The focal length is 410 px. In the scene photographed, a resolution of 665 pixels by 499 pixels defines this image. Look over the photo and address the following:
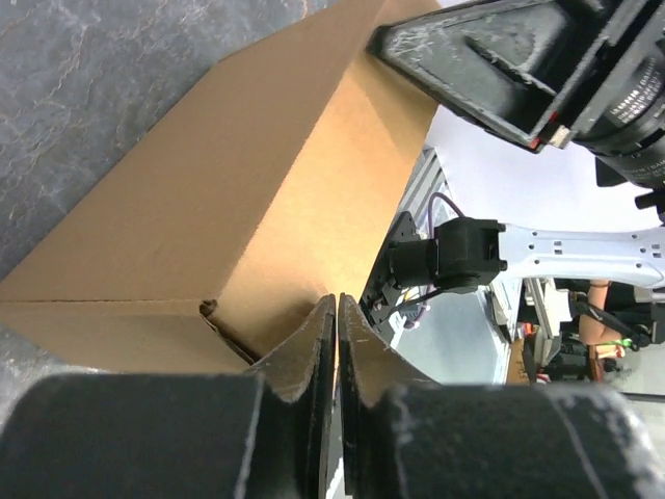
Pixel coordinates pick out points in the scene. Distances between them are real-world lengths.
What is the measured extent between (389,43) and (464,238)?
0.343m

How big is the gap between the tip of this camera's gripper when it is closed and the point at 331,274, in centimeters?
1.4

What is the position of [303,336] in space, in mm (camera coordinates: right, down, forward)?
(-9, 21, 102)

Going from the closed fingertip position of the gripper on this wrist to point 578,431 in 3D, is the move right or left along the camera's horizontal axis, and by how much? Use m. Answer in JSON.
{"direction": "right", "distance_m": 0.021}

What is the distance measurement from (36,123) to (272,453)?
0.935ft

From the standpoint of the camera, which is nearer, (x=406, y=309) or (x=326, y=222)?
(x=326, y=222)

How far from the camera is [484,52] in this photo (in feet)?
0.589

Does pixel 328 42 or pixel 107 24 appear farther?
pixel 107 24

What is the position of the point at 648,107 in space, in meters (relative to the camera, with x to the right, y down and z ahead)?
(0.158, -0.073, 0.206)

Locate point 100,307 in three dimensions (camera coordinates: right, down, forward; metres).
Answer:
(-0.090, 0.021, 0.153)

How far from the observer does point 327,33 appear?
0.234 m

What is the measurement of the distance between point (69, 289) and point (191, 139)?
105 mm

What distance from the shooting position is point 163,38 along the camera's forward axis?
0.323 meters

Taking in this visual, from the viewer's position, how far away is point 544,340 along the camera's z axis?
2.839 metres

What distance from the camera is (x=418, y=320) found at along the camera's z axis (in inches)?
24.30

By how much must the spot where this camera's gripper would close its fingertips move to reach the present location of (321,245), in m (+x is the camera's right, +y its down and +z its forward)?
(-0.004, -0.021, 0.008)

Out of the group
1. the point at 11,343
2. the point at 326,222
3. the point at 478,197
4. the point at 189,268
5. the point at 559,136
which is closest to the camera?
the point at 189,268

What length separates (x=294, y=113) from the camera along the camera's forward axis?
7.16 inches

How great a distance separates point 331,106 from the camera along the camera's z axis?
0.172 m

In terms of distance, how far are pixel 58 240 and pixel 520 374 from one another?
115.17 inches

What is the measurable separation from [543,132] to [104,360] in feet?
0.816

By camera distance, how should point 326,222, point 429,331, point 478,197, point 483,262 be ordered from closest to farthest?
point 326,222 → point 483,262 → point 429,331 → point 478,197

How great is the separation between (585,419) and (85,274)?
0.195m

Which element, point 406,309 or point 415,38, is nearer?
point 415,38

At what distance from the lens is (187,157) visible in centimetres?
21.7

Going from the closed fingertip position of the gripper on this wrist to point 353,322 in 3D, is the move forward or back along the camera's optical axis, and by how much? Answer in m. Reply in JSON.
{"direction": "back", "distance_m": 0.036}

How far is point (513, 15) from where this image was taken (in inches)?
6.93
